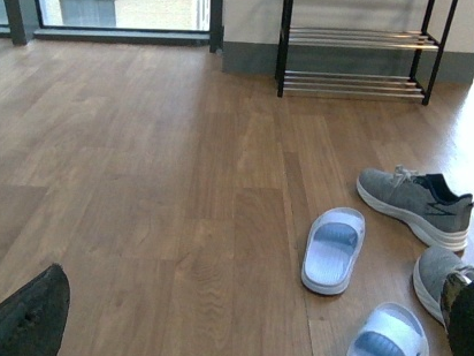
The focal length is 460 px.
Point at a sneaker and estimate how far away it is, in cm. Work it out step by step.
Position in the image: (421, 201)
Edges: (374, 169), (468, 232)
Size in the image = √((468 − 374)² + (232 − 169)²) = 113 px
Real size ≈ 23.2 cm
Distance from the camera = focal length × real size ÷ size in the image = 460 × 23.2 ÷ 113 = 94.4 cm
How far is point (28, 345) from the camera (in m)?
0.082
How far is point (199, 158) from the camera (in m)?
1.145
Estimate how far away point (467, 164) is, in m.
1.138
